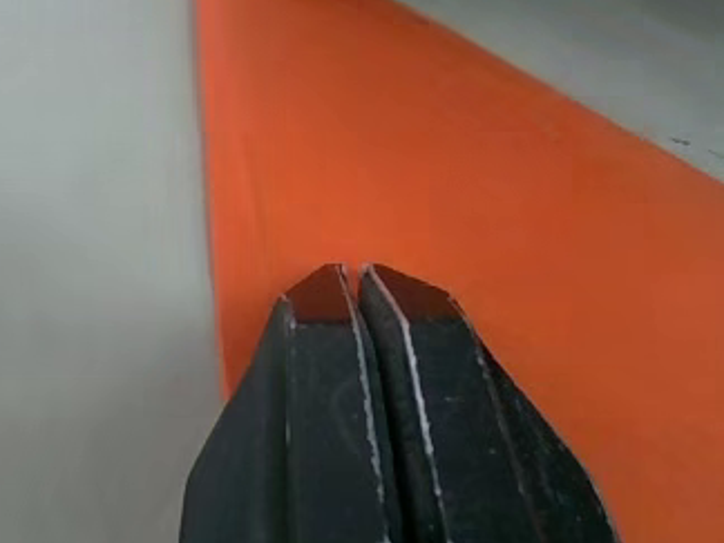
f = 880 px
camera to point <503, 72> distance pls Answer: Around 5.0 inches
Work out how far point <65, 483> is from the camera's viewpoint. Answer: Around 3.6 inches
For this image, determine the depth of point <103, 539>. Answer: Around 3.5 inches
Estimate the camera's range to point <182, 360>. Answer: Around 3.9 inches
Camera-to-point <430, 389> range? Answer: Around 2.7 inches
How far is point <103, 539> located from point <79, 255>? Answer: Around 1.3 inches
Could you check if point <412, 99> is closer to the camera than 3 inches? Answer: No
